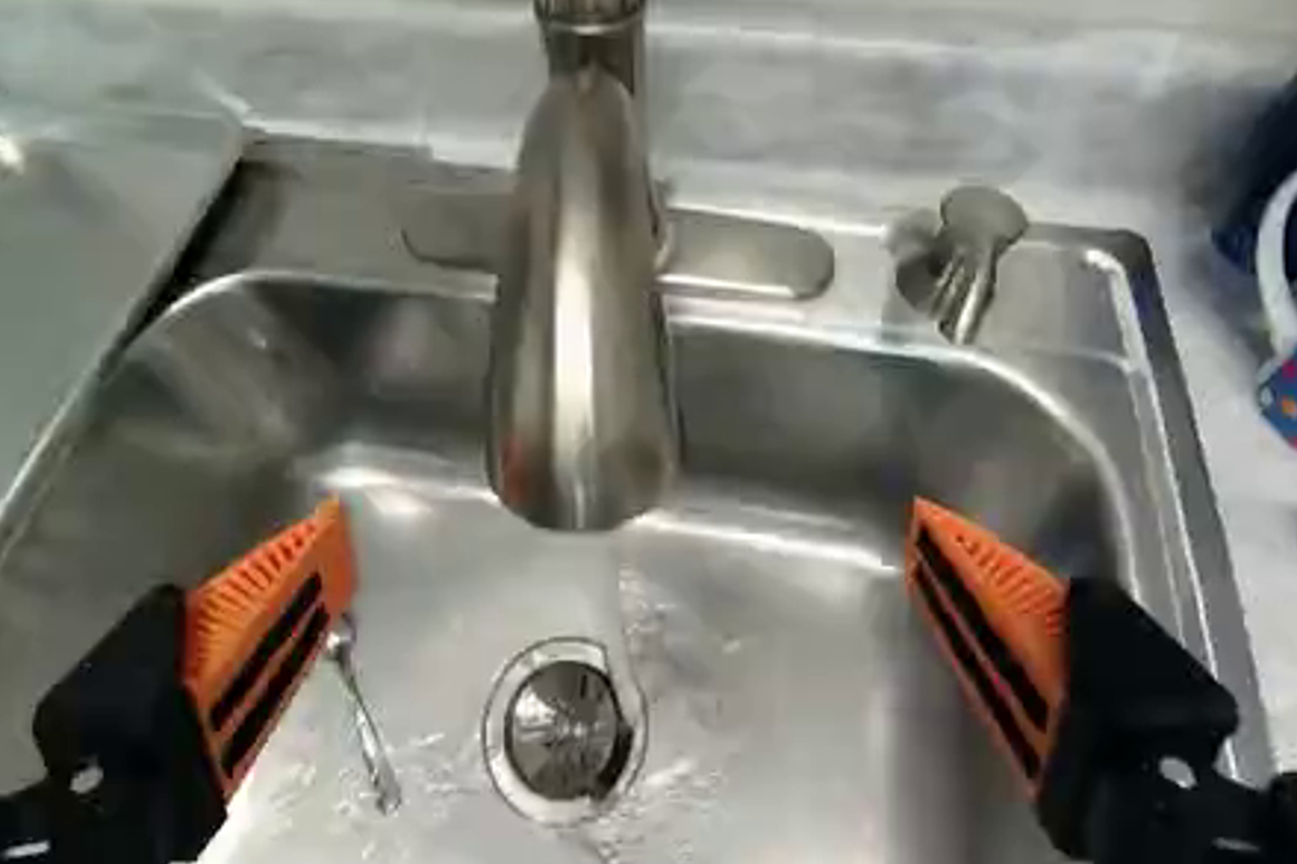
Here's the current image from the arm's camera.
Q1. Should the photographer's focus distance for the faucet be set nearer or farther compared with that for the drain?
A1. nearer

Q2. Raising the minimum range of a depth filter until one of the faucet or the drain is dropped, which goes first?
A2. the faucet

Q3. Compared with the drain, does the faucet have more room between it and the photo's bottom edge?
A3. yes

